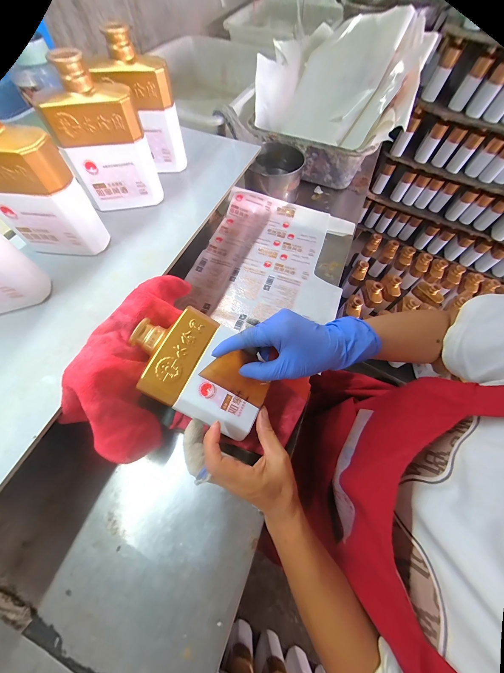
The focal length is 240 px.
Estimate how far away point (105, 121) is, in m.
0.312
